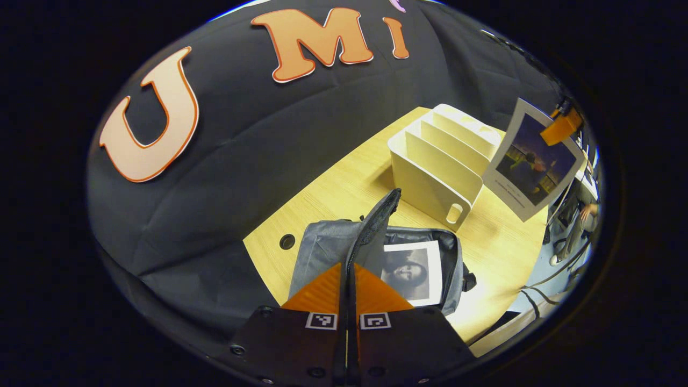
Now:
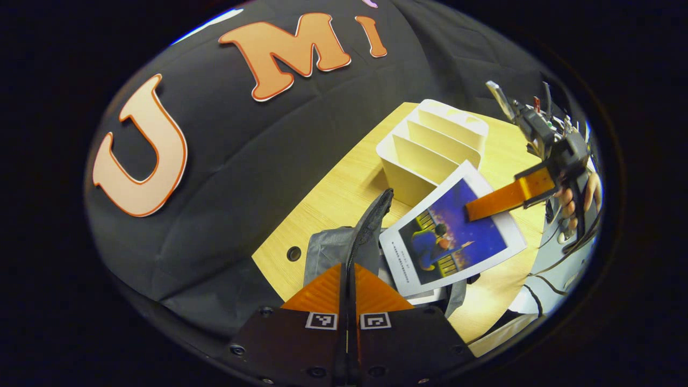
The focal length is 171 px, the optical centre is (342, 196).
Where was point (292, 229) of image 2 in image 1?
[289, 217]
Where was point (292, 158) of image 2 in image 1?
[300, 144]
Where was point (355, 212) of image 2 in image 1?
[356, 206]
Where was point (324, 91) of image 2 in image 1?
[343, 82]
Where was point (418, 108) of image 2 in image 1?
[433, 111]
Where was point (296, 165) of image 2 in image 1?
[304, 152]
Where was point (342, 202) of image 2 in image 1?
[345, 195]
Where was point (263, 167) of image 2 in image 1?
[270, 149]
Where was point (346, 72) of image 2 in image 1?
[366, 68]
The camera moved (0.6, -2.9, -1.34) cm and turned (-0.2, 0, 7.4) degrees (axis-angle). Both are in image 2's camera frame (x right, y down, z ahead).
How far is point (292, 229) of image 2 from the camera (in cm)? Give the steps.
Same point in image 1: (289, 217)
Lens distortion: small
Without the rotation = (289, 217) rotated by (0.2, 0, -7.4) degrees = (292, 223)
Parallax in y = 223 - 229 = -6 px, too small to triangulate
Estimated depth: about 54.8 cm
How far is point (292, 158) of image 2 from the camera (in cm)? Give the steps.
Same point in image 1: (300, 144)
Lens distortion: too large to triangulate
Estimated depth: about 47.8 cm
